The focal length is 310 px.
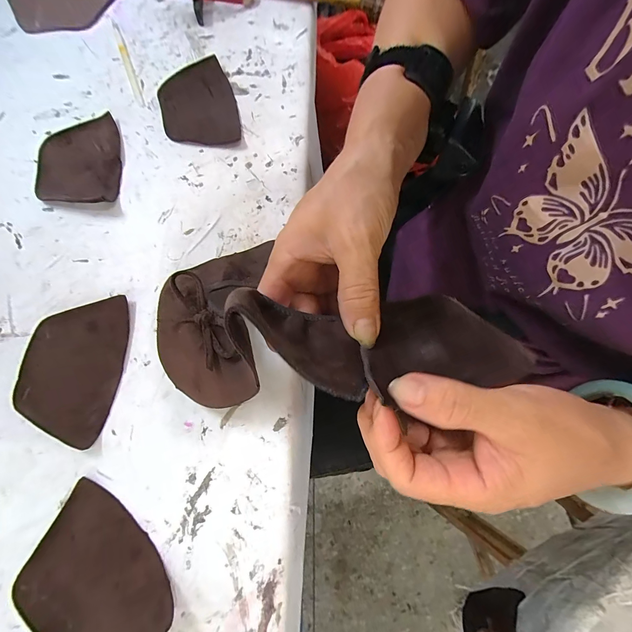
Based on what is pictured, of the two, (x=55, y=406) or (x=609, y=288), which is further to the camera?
(x=55, y=406)

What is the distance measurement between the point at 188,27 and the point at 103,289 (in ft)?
1.020

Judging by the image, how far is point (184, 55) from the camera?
335mm

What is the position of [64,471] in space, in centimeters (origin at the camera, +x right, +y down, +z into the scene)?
(-17.8, 11.0, 21.9)

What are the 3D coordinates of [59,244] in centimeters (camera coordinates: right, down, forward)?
(-22.2, -6.2, 26.9)

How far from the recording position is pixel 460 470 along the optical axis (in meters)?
0.151

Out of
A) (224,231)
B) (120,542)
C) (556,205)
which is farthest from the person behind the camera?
(224,231)

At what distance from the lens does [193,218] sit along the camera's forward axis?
27.9cm

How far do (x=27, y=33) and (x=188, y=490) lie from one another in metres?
0.503

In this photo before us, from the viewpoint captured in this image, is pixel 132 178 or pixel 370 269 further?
pixel 132 178

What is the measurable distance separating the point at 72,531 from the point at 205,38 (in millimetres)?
465

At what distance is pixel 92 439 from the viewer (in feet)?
0.727

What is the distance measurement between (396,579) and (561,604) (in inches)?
25.59

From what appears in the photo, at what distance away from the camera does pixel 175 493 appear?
21.7 centimetres

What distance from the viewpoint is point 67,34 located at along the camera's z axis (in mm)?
340

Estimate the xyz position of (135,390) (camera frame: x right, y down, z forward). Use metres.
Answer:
(-0.138, 0.057, 0.237)

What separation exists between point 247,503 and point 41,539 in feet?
0.440

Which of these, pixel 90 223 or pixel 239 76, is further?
pixel 239 76

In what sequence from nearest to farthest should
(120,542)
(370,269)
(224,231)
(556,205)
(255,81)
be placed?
1. (370,269)
2. (556,205)
3. (120,542)
4. (224,231)
5. (255,81)

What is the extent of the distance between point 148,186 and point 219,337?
0.591ft

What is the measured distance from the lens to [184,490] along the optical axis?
8.57 inches

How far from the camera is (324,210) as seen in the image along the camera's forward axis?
0.170 meters

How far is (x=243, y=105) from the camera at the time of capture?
313 mm
